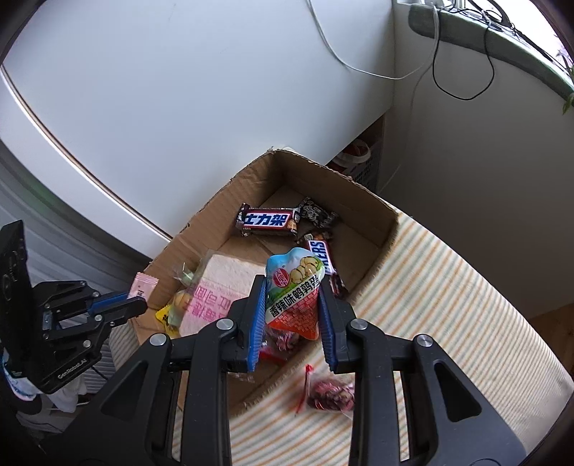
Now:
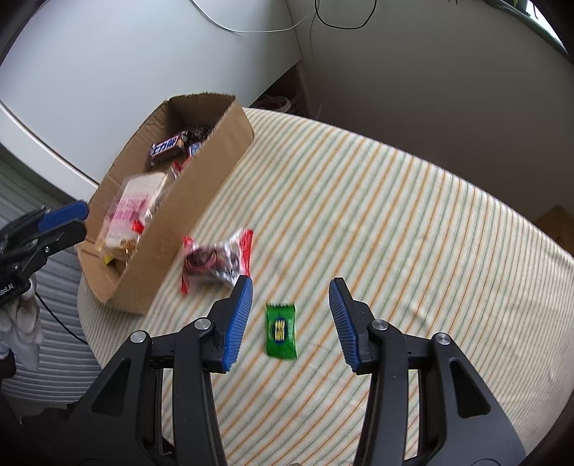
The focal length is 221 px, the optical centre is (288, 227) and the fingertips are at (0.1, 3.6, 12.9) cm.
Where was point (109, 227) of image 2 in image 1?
[182, 318]
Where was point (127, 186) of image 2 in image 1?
[209, 265]
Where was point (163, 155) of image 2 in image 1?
[263, 231]
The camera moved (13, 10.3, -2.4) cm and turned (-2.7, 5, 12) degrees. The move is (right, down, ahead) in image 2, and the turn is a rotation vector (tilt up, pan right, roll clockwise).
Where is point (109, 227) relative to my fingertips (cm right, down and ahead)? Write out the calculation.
Same point in image 1: (182, 318)
Lens distortion: too large to triangulate
Depth by eye ≈ 21.6 cm
Right of the camera ≈ -23.2 cm
Down from the camera ≈ 0.0 cm
Offset = (right, down, depth) − fingertips = (-23.2, 0.0, 21.6) − (0.1, 3.6, 12.9) = (-23.3, -3.6, 8.7) cm
Between the fingers? no
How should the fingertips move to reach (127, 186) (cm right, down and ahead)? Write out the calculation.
Same point in image 1: (209, 265)
Lens distortion: too large to triangulate
Depth by eye ≈ 23.8 cm
Right of the camera ≈ -21.8 cm
Down from the camera ≈ -5.6 cm
Offset = (right, down, depth) − fingertips = (-21.8, -5.6, 23.8) − (0.1, 3.6, 12.9) = (-21.9, -9.2, 10.9) cm
Between the fingers? no
